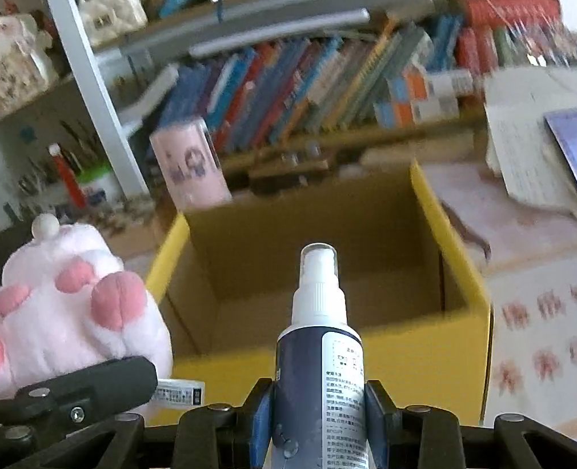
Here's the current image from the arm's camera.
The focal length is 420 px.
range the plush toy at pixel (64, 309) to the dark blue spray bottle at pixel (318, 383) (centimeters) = 8.9
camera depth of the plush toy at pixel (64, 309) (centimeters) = 13.1
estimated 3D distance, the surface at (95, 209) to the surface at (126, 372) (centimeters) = 76.4
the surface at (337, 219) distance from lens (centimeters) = 41.3
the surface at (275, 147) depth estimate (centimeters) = 77.7
